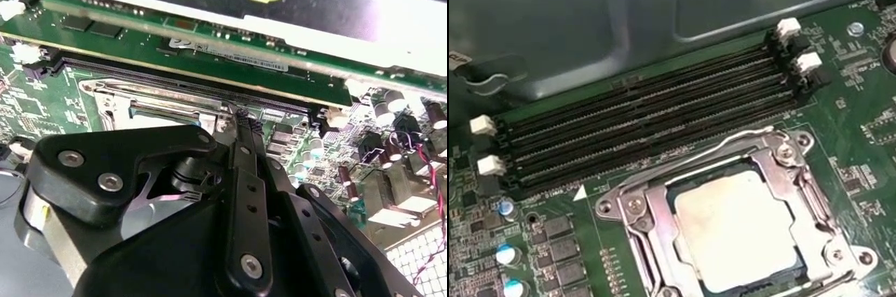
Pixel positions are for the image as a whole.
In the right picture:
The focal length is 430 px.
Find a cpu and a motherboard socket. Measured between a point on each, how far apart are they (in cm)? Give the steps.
Cpu: at (738, 230), depth ≈ 17.3 cm
Motherboard socket: at (640, 230), depth ≈ 18.0 cm
Difference in the image plane ≈ 3.9 cm
Depth difference = 18.0 − 17.3 = 0.7 cm
Distance = √(difference in the image plane² + depth difference²) = √(3.9² + 0.7²) = 4.0 cm
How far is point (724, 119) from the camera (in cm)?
19.7
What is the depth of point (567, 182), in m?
0.19
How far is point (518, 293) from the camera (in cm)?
16.9
